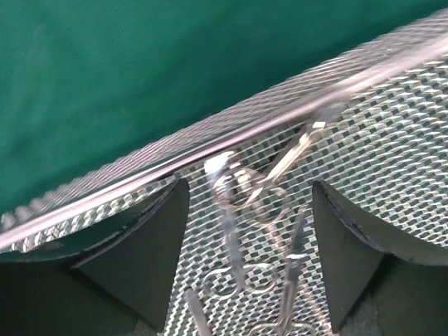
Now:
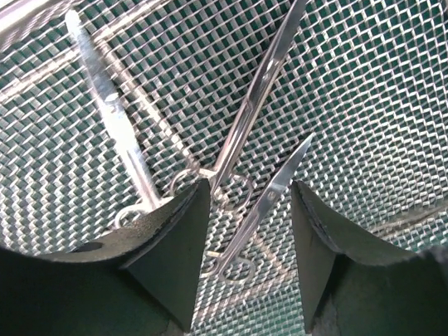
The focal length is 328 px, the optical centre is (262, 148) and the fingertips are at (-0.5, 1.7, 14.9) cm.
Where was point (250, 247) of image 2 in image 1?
[300, 306]
